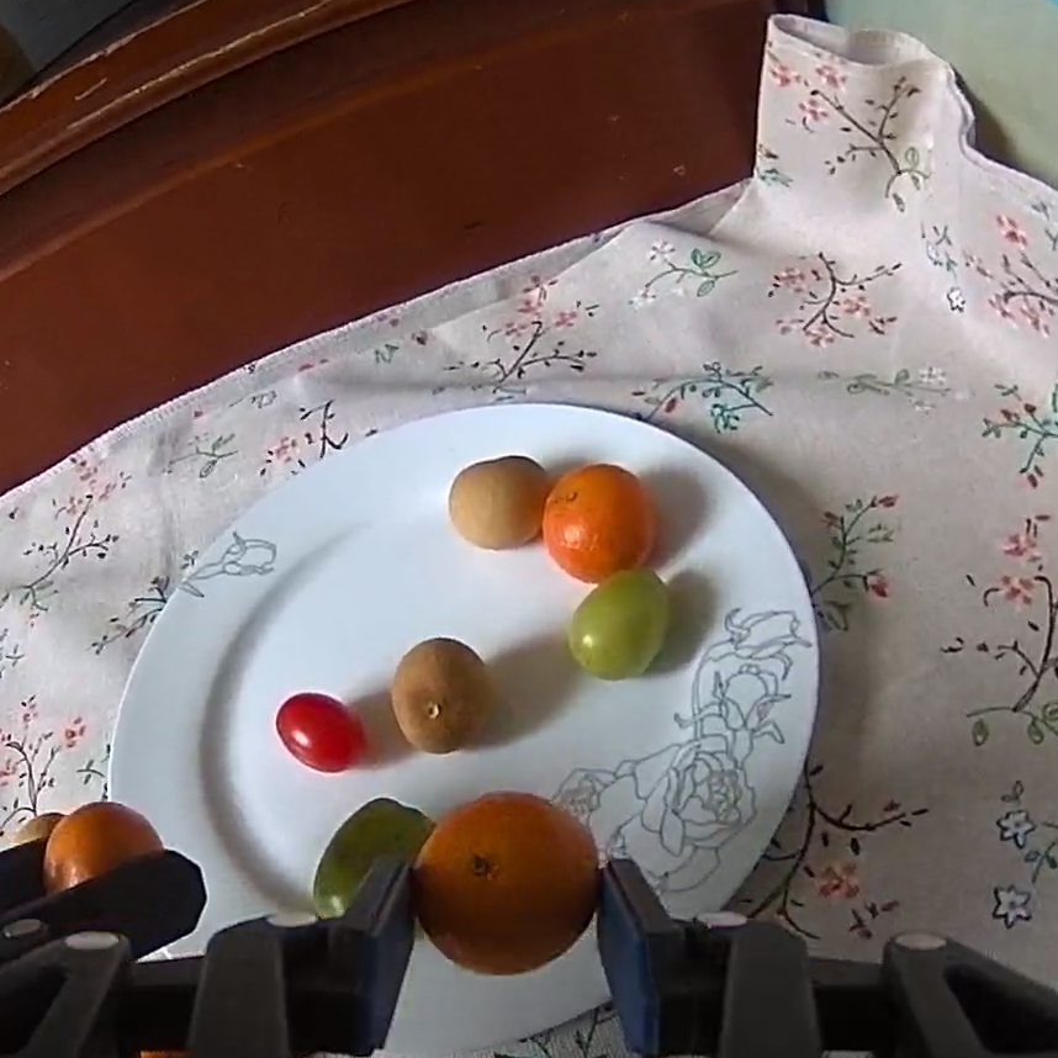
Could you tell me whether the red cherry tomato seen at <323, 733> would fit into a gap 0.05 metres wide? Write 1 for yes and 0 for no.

1

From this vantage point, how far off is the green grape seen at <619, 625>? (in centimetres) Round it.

23 centimetres.

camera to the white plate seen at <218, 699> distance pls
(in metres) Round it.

0.27 metres.

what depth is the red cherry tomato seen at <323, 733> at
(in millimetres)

241 millimetres.

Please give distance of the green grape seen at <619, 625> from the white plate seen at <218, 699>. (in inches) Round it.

5 inches.

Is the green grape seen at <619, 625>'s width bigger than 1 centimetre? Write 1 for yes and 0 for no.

1

